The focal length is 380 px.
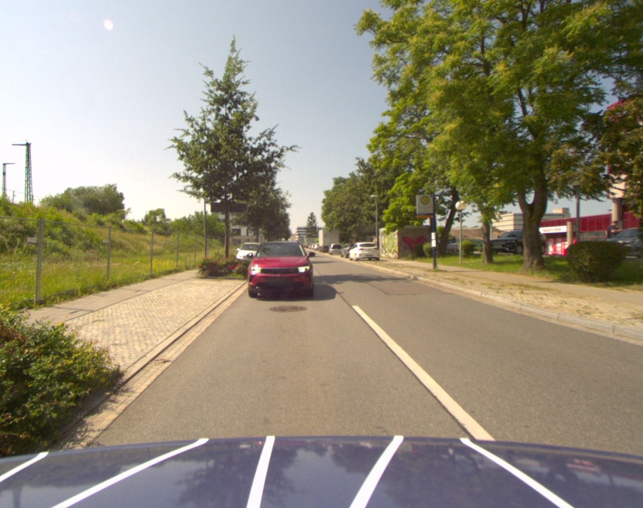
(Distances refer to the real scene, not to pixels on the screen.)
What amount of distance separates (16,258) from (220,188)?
12.9 m

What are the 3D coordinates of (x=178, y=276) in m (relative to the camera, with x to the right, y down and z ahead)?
(-6.88, 1.03, 17.22)

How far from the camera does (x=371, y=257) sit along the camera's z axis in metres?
29.3

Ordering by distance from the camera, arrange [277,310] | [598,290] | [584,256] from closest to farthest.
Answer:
[277,310] → [598,290] → [584,256]

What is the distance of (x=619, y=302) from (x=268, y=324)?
8282 millimetres

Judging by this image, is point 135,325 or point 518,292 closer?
point 135,325

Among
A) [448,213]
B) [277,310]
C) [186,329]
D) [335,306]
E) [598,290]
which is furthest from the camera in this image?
[448,213]

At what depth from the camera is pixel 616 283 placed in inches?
498

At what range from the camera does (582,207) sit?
13.5 m

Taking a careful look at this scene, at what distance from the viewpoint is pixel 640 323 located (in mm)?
7436

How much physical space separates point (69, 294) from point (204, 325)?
4414 mm

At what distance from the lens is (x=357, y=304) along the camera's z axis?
1015 centimetres

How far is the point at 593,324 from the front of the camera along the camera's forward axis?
23.5ft

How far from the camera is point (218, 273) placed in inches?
644

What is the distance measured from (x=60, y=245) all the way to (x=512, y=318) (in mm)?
25315

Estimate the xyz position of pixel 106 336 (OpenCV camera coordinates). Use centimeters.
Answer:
(-376, 144, 615)

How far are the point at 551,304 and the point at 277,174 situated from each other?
11.2m

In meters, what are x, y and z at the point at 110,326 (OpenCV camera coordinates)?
(-4.14, 1.41, 6.90)

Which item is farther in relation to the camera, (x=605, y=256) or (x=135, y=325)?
(x=605, y=256)

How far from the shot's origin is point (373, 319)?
8.29 m

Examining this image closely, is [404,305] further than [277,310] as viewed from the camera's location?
Yes

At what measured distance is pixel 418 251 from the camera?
3023 cm

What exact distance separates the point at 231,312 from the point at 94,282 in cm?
505
